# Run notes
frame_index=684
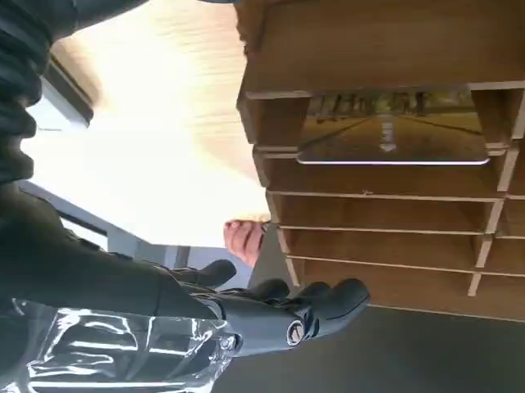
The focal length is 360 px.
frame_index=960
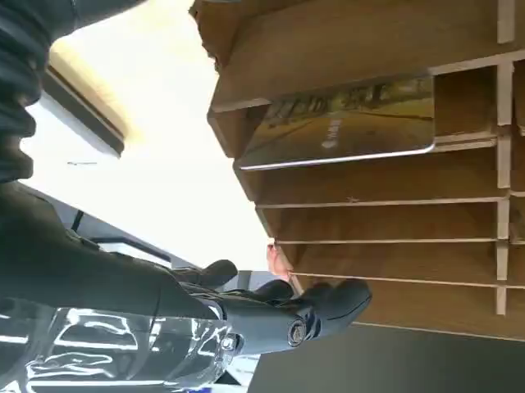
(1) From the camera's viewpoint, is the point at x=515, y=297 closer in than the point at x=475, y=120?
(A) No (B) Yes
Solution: (A)
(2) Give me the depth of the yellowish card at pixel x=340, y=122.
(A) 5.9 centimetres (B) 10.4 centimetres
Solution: (B)
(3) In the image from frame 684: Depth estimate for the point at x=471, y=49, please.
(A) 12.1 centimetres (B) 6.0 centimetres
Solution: (A)
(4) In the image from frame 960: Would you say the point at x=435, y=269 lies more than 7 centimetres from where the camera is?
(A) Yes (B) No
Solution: (A)
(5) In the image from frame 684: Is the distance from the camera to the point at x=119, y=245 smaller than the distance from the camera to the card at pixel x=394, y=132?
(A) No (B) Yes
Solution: (A)
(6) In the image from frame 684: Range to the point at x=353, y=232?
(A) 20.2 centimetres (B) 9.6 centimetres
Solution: (A)
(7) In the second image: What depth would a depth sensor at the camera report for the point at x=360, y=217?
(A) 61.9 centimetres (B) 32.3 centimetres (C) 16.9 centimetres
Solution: (C)
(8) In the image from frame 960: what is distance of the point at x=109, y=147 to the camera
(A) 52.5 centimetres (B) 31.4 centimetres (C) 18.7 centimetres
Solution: (B)
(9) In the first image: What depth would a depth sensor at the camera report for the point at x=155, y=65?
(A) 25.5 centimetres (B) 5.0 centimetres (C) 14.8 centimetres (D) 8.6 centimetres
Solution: (A)
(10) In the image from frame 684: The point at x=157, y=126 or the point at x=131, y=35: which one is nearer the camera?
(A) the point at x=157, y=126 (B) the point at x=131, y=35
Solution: (B)
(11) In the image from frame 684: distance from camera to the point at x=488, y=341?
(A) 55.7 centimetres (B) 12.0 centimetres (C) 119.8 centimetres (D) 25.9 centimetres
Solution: (D)
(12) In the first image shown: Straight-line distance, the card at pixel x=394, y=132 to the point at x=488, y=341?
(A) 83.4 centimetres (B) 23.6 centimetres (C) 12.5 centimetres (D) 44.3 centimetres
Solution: (B)
